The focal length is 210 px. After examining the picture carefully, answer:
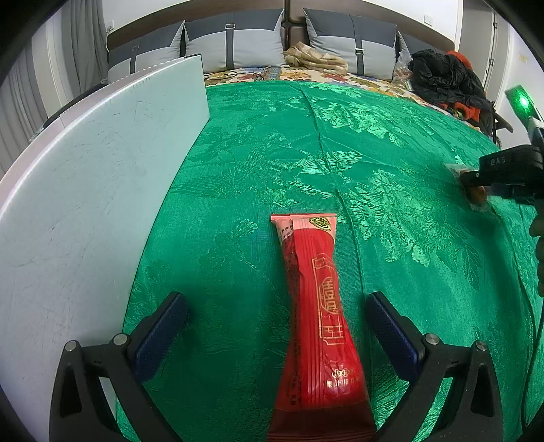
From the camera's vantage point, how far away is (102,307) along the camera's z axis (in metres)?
0.082

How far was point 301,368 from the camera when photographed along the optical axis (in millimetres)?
66

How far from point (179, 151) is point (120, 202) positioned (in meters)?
0.098

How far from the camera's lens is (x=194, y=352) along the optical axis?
94 millimetres

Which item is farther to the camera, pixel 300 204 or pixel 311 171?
pixel 311 171

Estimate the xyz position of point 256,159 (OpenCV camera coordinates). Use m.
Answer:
(-0.017, -0.070, 0.190)

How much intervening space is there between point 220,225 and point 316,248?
7.1 centimetres

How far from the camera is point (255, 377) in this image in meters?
0.088

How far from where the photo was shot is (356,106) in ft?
0.971

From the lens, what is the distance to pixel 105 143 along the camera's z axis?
0.264 feet

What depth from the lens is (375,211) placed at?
15.2cm

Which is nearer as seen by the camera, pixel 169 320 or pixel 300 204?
pixel 169 320

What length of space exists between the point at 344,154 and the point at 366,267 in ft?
0.419

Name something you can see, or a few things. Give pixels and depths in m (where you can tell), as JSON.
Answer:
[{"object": "bun", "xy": [476, 197]}, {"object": "green cloth", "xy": [306, 143], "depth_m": 0.209}, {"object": "pale grey board", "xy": [85, 203]}, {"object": "long red snack packet", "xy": [319, 312], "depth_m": 0.081}]

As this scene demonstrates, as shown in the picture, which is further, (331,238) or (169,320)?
(331,238)

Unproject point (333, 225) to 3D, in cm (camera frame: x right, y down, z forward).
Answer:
(3.7, -0.5, 13.0)

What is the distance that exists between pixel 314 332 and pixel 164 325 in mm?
66

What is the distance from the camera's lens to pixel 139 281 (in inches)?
4.61
